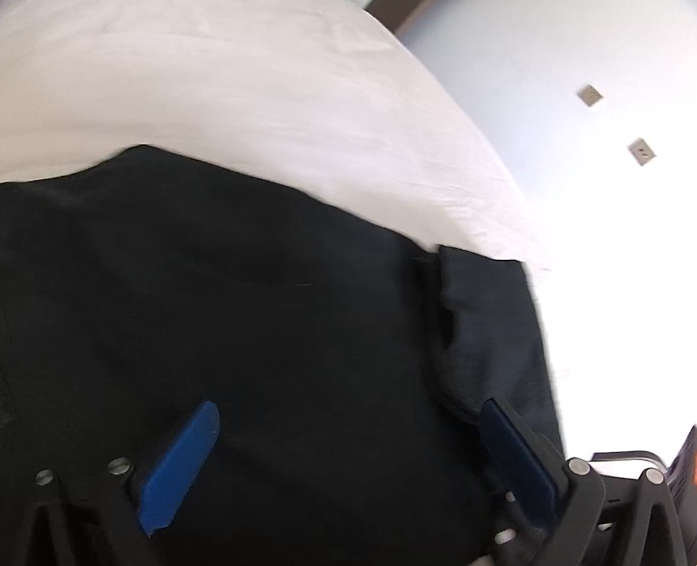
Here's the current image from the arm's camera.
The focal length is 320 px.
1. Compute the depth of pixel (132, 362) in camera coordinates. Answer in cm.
Approximately 11.0 centimeters.
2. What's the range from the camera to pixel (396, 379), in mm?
Estimated at 169 millimeters.
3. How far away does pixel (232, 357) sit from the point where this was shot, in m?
That's 0.134 meters.
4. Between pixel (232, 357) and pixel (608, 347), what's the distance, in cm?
It's about 135.4 centimeters.
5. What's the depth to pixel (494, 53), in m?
The camera is 1.266 meters from pixel (494, 53).
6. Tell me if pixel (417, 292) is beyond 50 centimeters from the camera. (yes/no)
No
